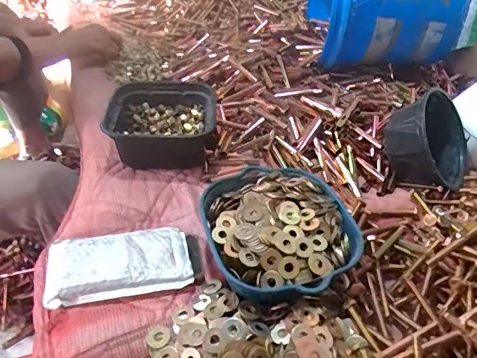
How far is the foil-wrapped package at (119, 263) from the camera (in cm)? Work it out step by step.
Opposite edges: (45, 275), (192, 252)
True span ≈ 18.3 cm
Span in pixels = √((192 − 45)² + (275 − 252)²) = 149 px
Focal length ≈ 430 px
Distance from the camera = focal length × true span / span in pixels = 430 × 18.3 / 149 = 52.8 cm
